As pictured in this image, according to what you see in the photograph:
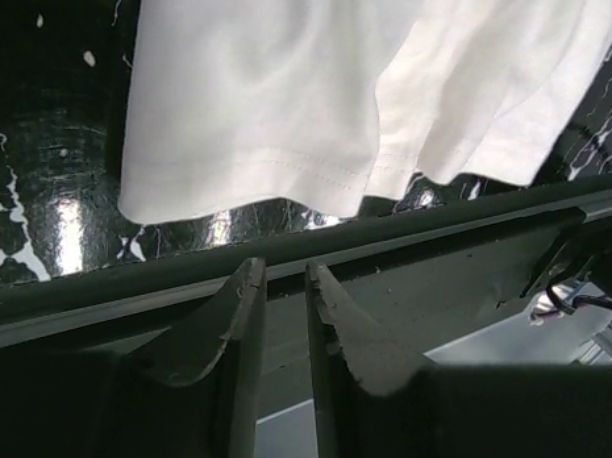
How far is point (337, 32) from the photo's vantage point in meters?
0.147

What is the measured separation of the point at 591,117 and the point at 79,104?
29.3 centimetres

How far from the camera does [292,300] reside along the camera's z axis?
26.6 cm

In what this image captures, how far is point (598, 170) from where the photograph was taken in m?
0.372

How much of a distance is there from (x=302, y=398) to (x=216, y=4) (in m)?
0.281

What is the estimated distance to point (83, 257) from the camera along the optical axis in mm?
177

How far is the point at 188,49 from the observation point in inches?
5.26

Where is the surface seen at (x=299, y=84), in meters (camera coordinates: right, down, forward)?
(-0.002, -0.045, 0.159)

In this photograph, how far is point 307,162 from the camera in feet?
0.604

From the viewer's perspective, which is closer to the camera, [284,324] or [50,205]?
[50,205]

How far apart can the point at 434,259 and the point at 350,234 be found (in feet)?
0.294

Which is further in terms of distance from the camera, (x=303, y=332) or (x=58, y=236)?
(x=303, y=332)

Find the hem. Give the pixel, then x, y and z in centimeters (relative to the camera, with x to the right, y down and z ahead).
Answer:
(250, 180), at (-2.0, -1.7, 18.1)

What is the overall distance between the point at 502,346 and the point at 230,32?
0.490m

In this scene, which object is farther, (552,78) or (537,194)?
(537,194)

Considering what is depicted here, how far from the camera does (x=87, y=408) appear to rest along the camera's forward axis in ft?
0.113

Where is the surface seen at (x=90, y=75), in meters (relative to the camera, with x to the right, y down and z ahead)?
(-0.059, -0.042, 0.136)

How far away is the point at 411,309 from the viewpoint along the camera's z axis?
353 millimetres
